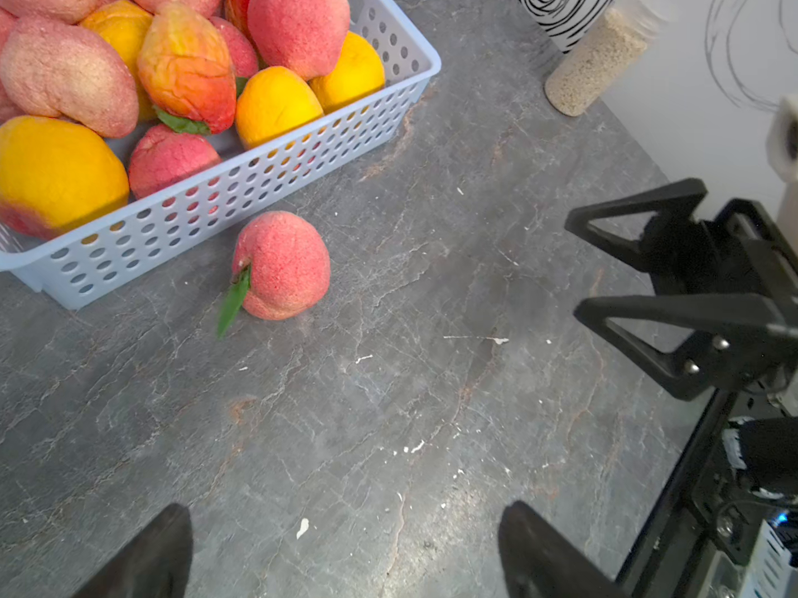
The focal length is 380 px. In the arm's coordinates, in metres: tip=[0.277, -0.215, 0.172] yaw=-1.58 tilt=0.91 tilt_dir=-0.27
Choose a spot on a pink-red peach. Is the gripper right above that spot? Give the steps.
Pink-red peach: pixel (63, 72)
Where the gripper would land: (262, 493)
Error right in the image ≈ -0.131 m
Error up in the image ≈ 0.195 m
Image right, in the arm's axes = (cos(yaw), sin(yaw)) = (cos(-1.58), sin(-1.58)) = (-0.009, -1.000)
Image up, in the arm's axes = (-sin(yaw), cos(yaw)) = (1.000, -0.009)
Move = error right × image right + error up × image up = -0.131 × (-0.009, -1.000) + 0.195 × (1.000, -0.009) = (0.196, 0.129) m
New position = tip + move = (0.277, -0.215) + (0.196, 0.129) = (0.473, -0.086) m
Length of the move = √(0.196² + 0.129²) = 0.235 m
Lined up (within 0.02 m)? 0.235 ≥ 0.02, so no
